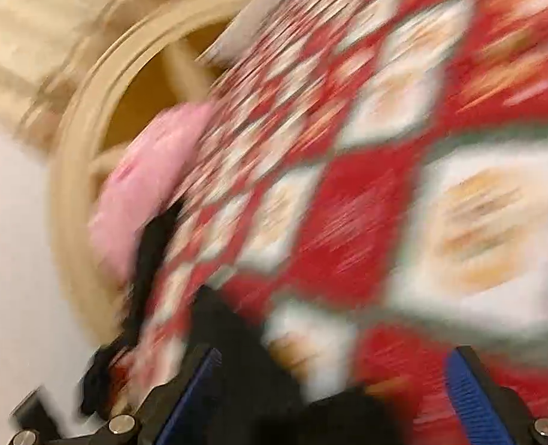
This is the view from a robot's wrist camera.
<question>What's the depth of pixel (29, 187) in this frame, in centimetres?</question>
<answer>128.1</answer>
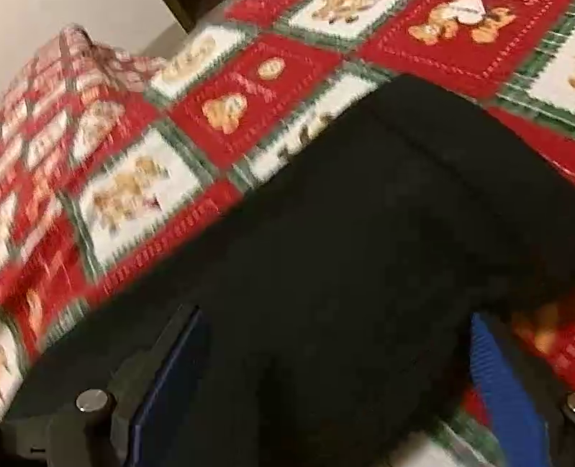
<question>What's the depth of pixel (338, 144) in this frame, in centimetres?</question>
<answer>17.2</answer>
